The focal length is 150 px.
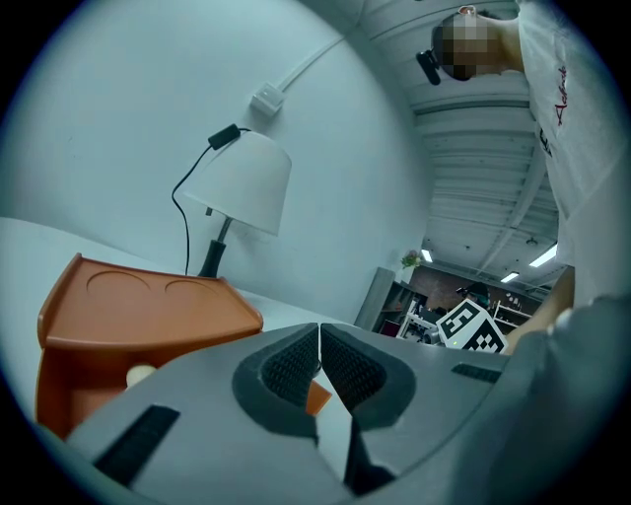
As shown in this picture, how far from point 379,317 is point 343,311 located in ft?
1.18

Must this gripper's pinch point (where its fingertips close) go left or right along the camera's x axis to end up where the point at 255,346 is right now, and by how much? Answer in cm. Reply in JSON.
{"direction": "left", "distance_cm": 3.9}

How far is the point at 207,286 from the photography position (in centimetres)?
21.7

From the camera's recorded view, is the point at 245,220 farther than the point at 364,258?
No

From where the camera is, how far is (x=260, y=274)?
1.622 ft

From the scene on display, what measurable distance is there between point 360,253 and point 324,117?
2.287ft

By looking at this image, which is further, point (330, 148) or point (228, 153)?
point (330, 148)

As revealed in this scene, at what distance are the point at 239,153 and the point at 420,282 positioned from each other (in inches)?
265.31

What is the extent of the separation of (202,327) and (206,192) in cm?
19.5

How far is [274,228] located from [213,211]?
232mm

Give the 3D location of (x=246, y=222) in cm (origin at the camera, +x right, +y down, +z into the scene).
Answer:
(-11.5, -4.5, 22.6)

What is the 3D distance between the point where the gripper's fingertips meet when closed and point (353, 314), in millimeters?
945

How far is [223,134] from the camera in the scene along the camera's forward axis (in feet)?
0.68

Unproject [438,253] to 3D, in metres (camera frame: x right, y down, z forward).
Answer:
(4.220, 0.135, 4.397)

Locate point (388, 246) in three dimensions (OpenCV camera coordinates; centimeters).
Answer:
(53.2, -3.1, 105.2)

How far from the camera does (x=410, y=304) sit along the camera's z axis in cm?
144.3

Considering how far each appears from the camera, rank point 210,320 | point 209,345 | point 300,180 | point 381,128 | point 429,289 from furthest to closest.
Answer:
1. point 429,289
2. point 381,128
3. point 300,180
4. point 210,320
5. point 209,345

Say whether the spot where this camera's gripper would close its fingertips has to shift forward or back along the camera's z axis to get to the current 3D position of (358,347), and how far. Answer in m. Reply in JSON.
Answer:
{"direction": "back", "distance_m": 0.043}

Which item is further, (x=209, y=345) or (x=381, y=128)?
(x=381, y=128)

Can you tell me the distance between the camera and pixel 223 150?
21.4 centimetres

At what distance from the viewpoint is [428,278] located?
5.04 meters

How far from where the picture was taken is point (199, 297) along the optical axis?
18.0 centimetres

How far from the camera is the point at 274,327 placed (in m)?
0.31

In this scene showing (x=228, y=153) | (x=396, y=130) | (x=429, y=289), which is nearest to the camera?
(x=228, y=153)

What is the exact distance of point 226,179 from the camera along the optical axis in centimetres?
20.8

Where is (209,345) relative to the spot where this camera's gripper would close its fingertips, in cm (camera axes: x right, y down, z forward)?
(-13.1, 5.6, 2.1)

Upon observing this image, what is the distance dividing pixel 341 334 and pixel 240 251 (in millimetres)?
436
